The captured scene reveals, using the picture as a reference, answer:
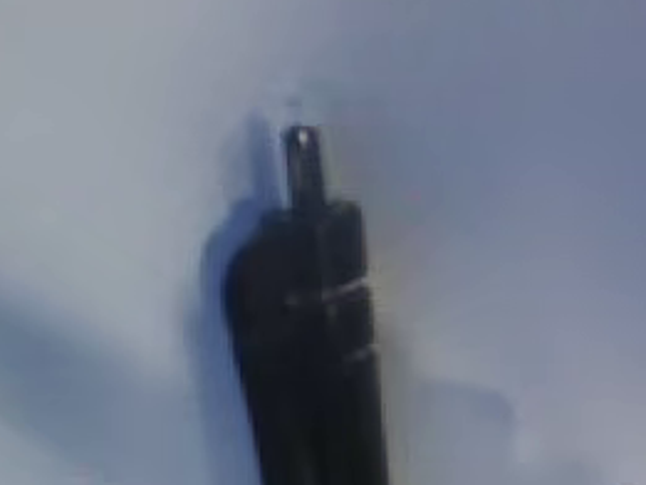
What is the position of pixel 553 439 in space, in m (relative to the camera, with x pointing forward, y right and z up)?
(0.142, 0.027, -0.023)

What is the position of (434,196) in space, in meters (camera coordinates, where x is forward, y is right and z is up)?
(0.135, 0.012, 0.005)

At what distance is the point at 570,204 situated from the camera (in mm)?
136

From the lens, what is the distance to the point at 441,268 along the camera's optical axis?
13.7cm

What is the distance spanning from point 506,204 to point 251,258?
0.029 metres

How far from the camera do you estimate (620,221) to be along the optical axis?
137 mm

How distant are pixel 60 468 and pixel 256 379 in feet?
0.088

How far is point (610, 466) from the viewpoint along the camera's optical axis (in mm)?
143

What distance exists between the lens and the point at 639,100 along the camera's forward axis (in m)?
0.134

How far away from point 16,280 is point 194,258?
0.065 ft

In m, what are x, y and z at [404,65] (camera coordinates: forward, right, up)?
(0.132, 0.009, 0.019)

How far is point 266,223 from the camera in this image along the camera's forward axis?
0.130 meters

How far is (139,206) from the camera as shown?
135mm

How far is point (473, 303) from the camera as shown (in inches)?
5.43

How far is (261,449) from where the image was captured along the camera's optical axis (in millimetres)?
135

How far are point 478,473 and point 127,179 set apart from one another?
0.053 metres
